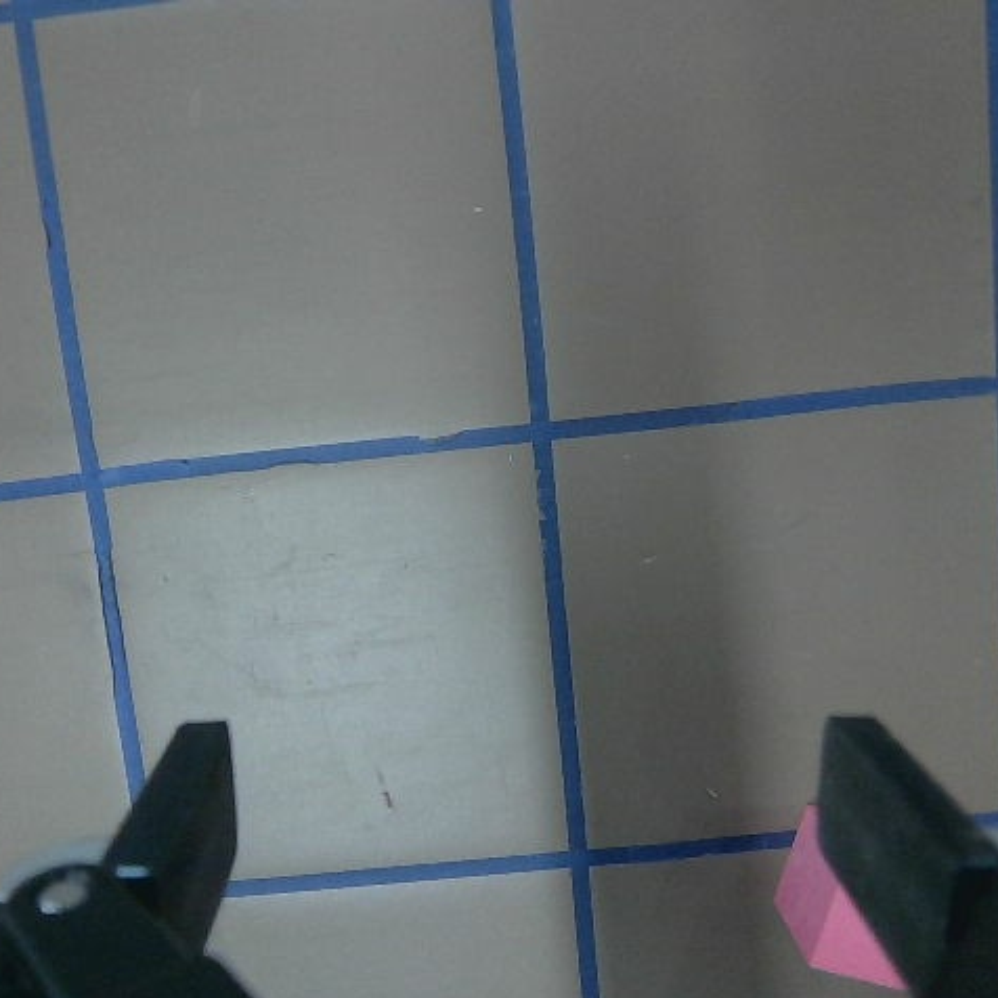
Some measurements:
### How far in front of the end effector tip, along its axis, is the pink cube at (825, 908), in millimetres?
290 millimetres

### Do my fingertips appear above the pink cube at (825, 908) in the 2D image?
Yes

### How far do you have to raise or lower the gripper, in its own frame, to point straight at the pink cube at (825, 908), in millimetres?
Down: 228 millimetres

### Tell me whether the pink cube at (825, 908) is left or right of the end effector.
Right

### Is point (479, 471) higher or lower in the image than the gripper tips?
Higher

